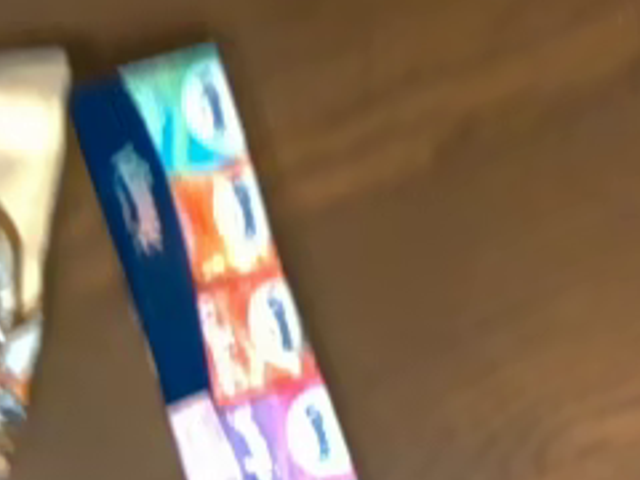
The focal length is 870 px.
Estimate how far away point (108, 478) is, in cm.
43.4
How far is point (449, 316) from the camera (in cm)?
46.2
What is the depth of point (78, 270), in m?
0.442
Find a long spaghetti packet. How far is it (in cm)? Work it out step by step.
Position in the image: (268, 468)
Edge pixels: (154, 366), (299, 318)
Apparent size = √((299 - 154)² + (366 - 318)²) = 153 px
Real size ≈ 6.9 cm
Depth = focal length · real size / apparent size = 870 · 6.9 / 153 = 39.2 cm
